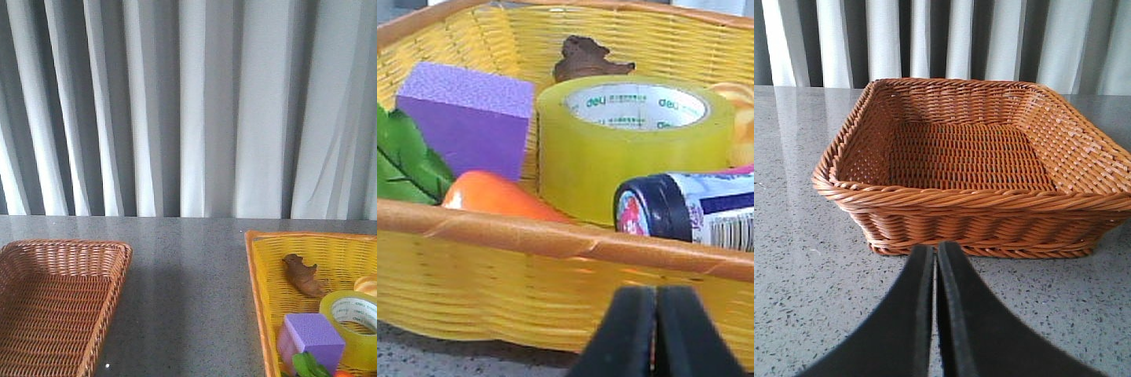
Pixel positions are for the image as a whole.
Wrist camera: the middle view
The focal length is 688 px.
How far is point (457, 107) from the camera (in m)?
0.317
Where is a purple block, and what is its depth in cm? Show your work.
Location: (471, 112)
Endpoints: (404, 112), (526, 133)
Apparent size = √((526 − 404)² + (133 − 112)²) = 124 px
Actual size ≈ 5.5 cm
Distance from the camera = focal length × actual size / apparent size = 688 × 5.5 / 124 = 30.5 cm
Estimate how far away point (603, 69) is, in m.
0.511
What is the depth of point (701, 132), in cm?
35.5
